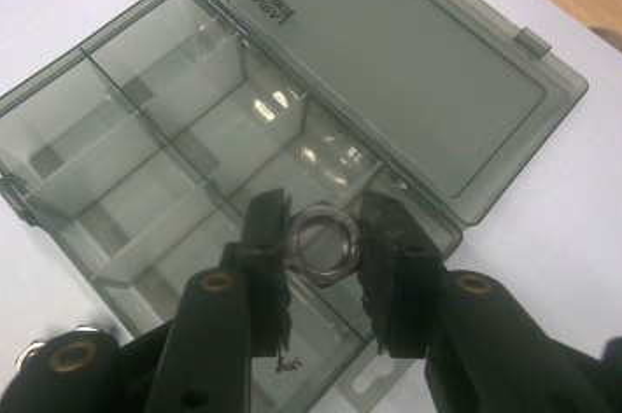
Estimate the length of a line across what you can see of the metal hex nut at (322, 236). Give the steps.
True size ≈ 2.1 cm
Edges: (322, 205), (322, 287)
Size in the image = 287 − 205 = 82 px
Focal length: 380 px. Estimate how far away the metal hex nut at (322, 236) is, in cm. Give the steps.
Distance from the camera = focal length × true size / size in the image = 380 × 2.1 / 82 = 9.7 cm
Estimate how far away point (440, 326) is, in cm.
7.0
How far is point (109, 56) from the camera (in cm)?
20.2
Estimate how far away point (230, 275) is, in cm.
7.4
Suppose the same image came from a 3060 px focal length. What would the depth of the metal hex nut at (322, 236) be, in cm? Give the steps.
Distance from the camera = focal length × true size / size in the image = 3060 × 2.1 / 82 = 78.4 cm
